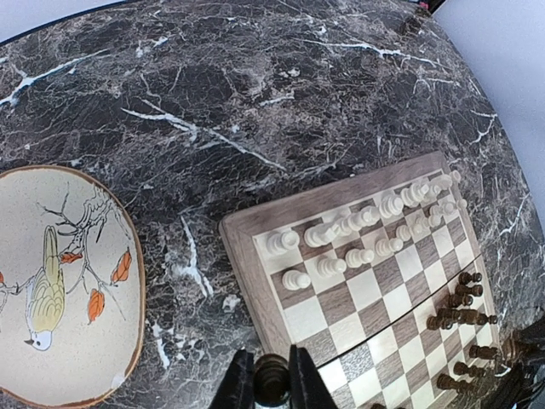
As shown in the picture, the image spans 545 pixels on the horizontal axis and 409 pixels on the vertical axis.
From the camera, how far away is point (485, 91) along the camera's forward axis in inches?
18.90

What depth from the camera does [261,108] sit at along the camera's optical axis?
29.1 centimetres

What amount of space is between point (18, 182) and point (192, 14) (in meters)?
0.28

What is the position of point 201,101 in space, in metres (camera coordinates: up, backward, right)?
(0.103, -0.275, -0.064)

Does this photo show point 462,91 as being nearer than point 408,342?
No

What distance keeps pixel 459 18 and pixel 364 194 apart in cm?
60.3

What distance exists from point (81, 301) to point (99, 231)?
5.9 centimetres

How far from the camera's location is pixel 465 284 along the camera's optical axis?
0.891 ft

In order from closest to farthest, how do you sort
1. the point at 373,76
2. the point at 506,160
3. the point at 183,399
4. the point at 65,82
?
the point at 183,399 < the point at 65,82 < the point at 373,76 < the point at 506,160

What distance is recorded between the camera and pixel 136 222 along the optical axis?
0.756 feet

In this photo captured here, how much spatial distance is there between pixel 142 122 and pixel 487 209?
1.575 feet

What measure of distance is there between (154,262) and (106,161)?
10.1 cm

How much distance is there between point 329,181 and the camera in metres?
0.29

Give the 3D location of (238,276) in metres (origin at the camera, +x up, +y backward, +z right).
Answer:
(-0.056, -0.228, -0.022)

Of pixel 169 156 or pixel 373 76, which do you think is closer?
pixel 169 156

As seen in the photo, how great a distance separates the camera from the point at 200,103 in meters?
0.27

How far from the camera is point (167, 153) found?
252mm

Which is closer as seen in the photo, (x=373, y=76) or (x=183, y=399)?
(x=183, y=399)

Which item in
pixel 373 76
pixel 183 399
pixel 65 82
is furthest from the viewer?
pixel 373 76

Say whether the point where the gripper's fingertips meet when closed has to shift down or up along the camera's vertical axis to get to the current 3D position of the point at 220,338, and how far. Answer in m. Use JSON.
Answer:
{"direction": "down", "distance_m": 0.057}

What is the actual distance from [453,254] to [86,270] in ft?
1.21

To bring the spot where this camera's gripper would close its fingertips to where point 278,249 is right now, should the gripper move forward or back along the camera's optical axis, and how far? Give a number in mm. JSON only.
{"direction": "forward", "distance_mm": 133}

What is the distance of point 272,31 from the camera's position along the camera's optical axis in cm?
32.7

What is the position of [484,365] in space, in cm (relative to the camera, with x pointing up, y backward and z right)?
(-23.0, -29.3, 31.4)

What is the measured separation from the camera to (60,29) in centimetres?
25.1

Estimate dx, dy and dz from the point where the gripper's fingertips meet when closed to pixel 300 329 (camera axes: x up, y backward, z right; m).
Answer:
(-0.045, -0.126, 0.025)

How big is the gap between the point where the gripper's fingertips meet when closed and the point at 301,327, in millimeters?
136
